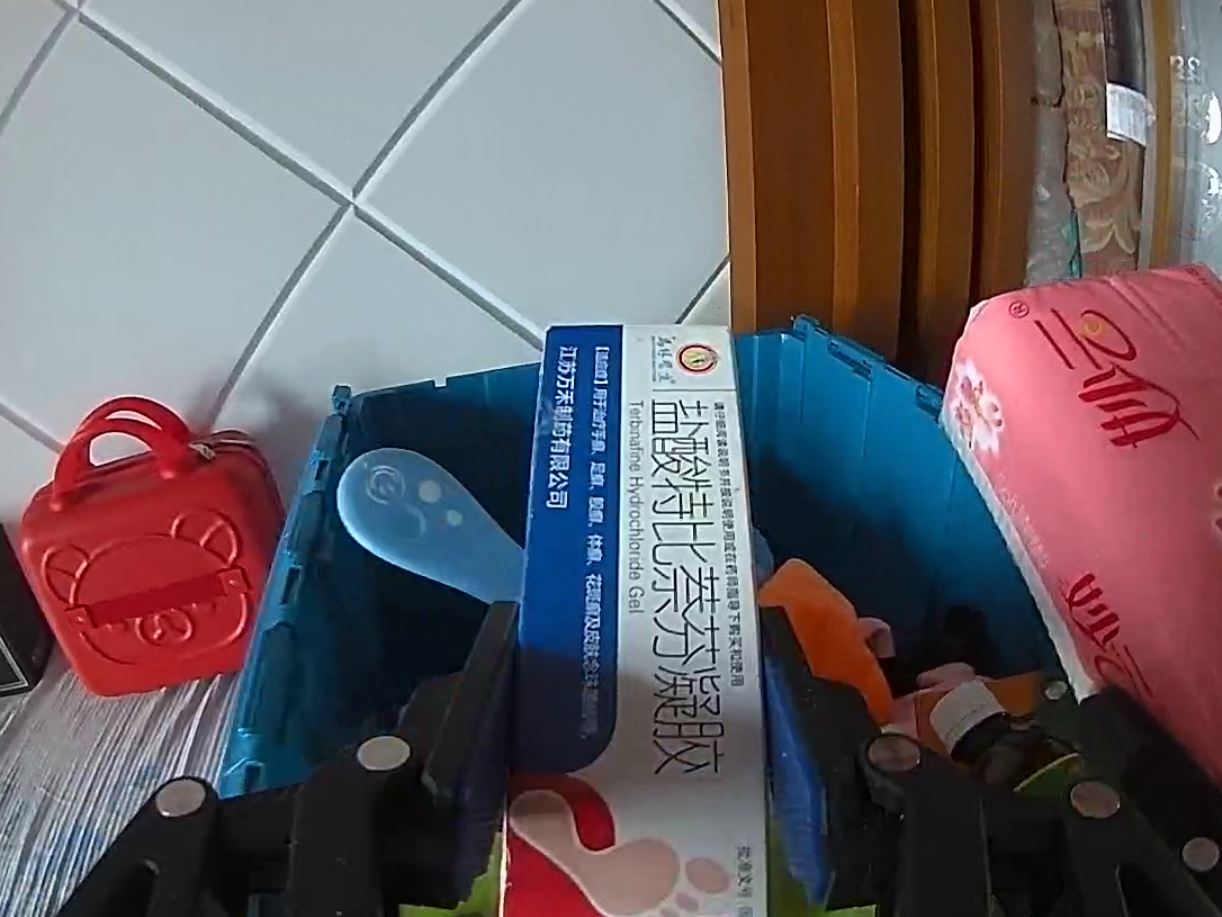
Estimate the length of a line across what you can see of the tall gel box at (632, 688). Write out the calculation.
Real size ≈ 3.4 cm
Endpoints: (518, 688), (760, 688)
Apparent size = 760 - 518 = 242 px
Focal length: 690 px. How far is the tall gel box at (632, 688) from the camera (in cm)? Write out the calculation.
Distance = focal length × real size / apparent size = 690 × 3.4 / 242 = 9.7 cm
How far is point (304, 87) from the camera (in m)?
0.56
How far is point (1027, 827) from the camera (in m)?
0.06
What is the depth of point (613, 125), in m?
0.71
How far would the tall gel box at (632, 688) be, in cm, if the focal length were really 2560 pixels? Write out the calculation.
Distance = focal length × real size / apparent size = 2560 × 3.4 / 242 = 36.0 cm
